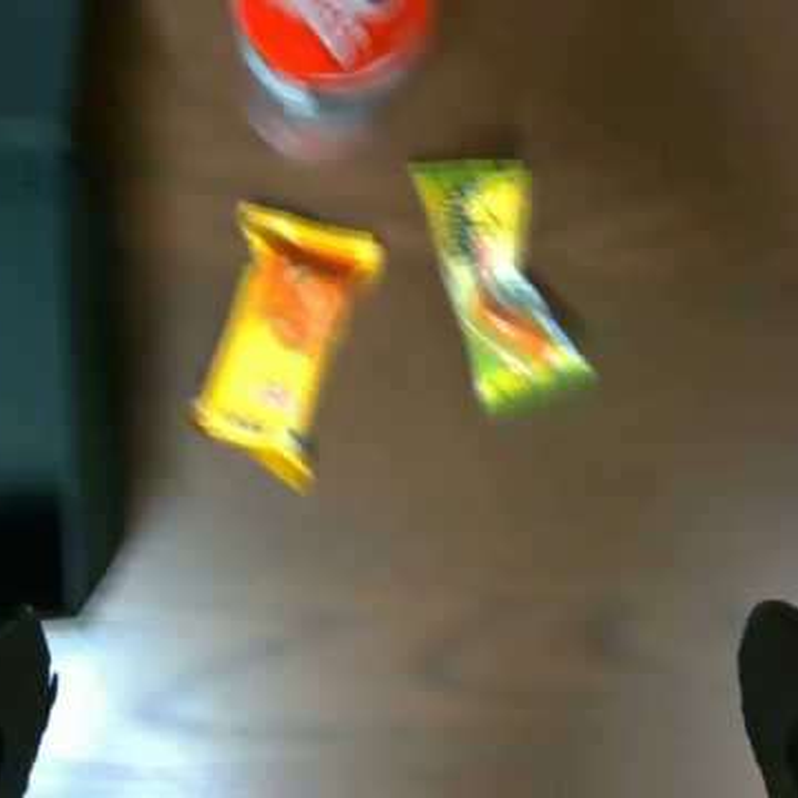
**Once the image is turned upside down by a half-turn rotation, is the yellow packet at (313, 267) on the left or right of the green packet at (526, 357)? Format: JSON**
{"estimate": "right"}

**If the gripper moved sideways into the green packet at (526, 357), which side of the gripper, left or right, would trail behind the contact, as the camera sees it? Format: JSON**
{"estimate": "left"}

